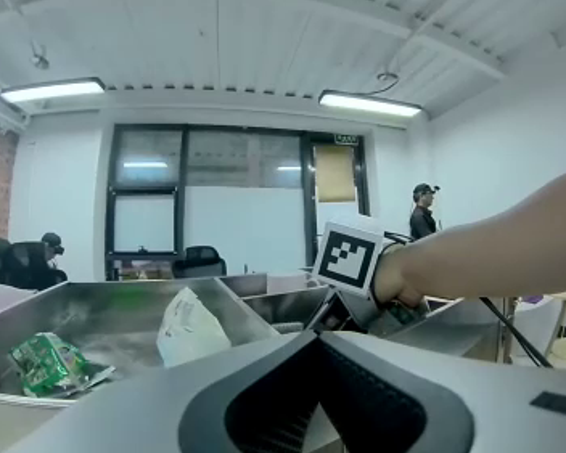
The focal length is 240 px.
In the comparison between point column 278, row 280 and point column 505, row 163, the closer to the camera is point column 278, row 280.
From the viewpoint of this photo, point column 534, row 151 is 169 centimetres away.
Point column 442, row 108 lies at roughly 289 centimetres from the camera.
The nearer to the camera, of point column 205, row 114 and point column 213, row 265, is point column 213, row 265.
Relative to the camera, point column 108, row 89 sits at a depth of 249 centimetres.
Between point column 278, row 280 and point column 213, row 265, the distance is 186 centimetres.
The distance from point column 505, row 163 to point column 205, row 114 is 380 centimetres.
